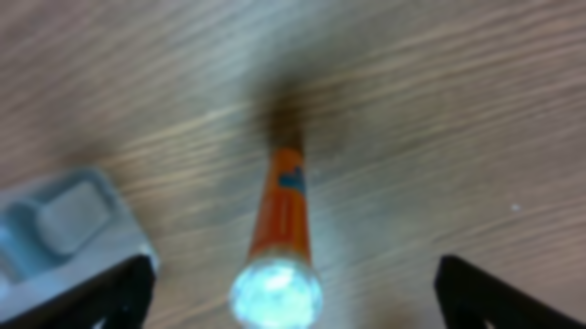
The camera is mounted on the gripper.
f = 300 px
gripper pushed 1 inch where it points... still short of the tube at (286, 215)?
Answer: Yes.
